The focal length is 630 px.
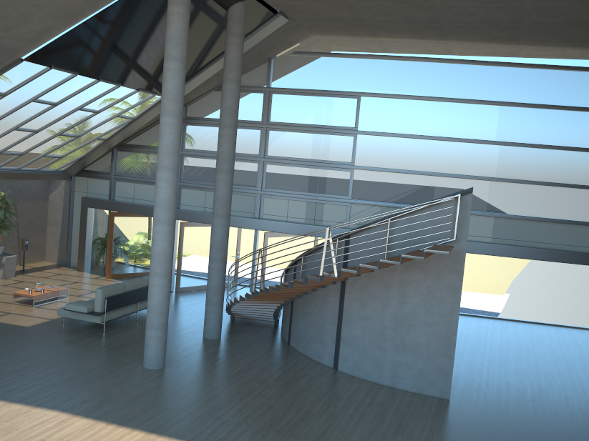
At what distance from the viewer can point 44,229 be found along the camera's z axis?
20.4 m

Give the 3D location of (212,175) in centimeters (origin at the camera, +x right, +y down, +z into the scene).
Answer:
(-225, -124, 1753)

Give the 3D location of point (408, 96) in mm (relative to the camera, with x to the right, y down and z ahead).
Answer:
(2847, -3114, 15854)

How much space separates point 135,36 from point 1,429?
24.9 feet

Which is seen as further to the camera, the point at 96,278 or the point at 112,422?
the point at 96,278

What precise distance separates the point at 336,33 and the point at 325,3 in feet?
8.85

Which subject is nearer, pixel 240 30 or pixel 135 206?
pixel 240 30

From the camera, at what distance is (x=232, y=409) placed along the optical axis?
955cm

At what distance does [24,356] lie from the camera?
36.7 ft

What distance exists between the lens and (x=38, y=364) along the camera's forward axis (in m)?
10.8

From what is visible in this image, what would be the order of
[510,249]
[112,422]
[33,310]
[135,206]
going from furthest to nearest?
[135,206] → [510,249] → [33,310] → [112,422]

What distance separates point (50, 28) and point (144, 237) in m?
9.16

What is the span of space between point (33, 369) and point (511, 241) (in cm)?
1120

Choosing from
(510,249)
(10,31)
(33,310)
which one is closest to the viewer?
(10,31)

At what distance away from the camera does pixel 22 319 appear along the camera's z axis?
44.5 ft

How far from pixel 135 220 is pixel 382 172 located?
7.65 m

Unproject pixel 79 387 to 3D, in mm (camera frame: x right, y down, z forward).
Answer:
(-3369, 2609, 9954)

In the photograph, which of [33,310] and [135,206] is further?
[135,206]

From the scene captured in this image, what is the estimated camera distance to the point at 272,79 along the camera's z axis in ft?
55.1

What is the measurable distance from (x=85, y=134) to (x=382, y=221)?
9.24 metres

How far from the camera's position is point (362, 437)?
8957 mm

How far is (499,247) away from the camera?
15.5 metres

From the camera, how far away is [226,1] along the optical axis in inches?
491
